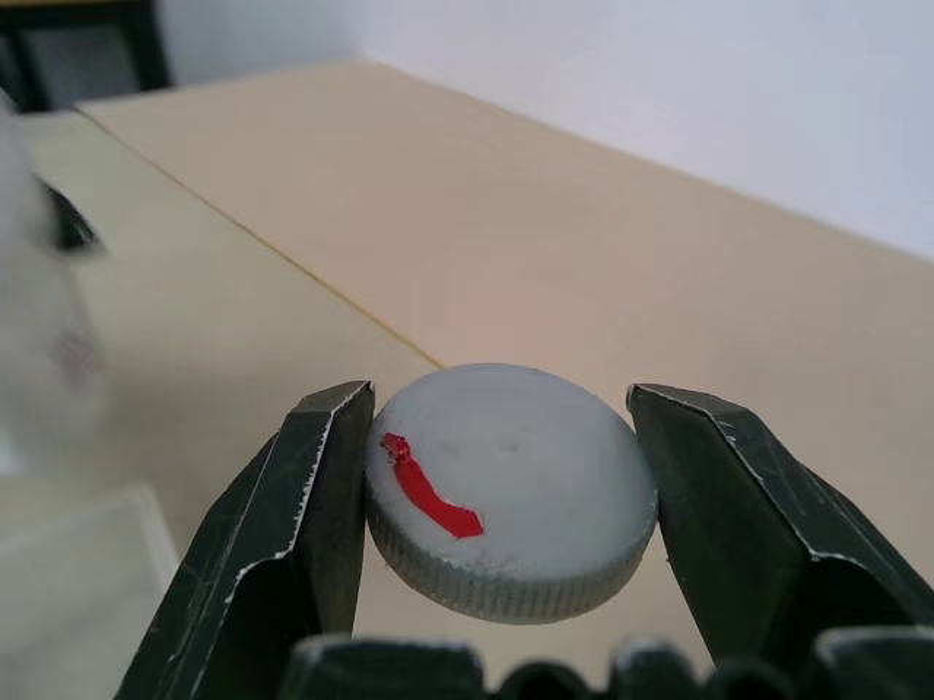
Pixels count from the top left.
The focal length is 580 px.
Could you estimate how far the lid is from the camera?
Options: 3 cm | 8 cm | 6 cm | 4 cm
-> 8 cm
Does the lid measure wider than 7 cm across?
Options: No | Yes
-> No
